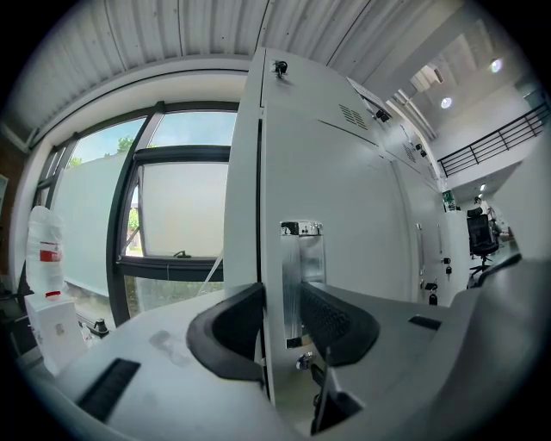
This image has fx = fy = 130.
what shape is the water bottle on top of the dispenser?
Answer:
roughly cylindrical
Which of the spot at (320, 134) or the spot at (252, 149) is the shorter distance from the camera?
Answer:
Between the spot at (252, 149) and the spot at (320, 134), the nearer to the camera turns out to be the spot at (252, 149).
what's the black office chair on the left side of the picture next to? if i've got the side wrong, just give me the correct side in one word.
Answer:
right
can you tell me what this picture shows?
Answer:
it's a wide fisheye view of a gripper with black fingers up against pale metal lockers, with windows and a water dispenser to the left and an office area to the right.
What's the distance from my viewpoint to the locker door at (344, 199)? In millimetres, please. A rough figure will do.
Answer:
The estimated depth of the locker door at (344, 199) from the camera is 142 mm.
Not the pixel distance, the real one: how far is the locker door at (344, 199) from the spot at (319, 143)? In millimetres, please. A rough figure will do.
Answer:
The real-world distance between the locker door at (344, 199) and the spot at (319, 143) is approximately 80 mm.
